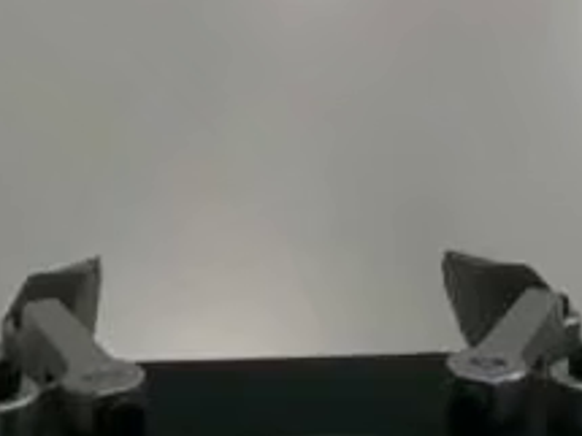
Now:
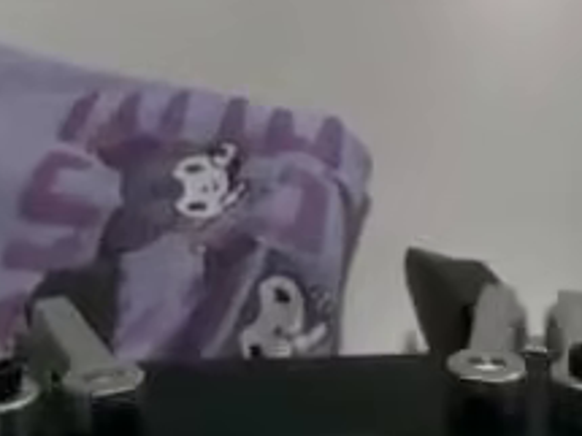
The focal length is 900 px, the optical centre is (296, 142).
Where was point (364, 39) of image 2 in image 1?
out of view
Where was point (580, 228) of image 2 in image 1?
out of view
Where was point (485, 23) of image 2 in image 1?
out of view
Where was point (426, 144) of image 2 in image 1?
out of view
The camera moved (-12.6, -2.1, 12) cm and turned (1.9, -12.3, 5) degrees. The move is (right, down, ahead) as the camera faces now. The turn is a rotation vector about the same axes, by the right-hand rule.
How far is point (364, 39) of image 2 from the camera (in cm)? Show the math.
Match in image 1: out of view, so can't triangulate
Depth ~ 36.4 cm
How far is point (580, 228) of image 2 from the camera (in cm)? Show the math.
Match in image 1: out of view, so can't triangulate
Depth ~ 26.0 cm
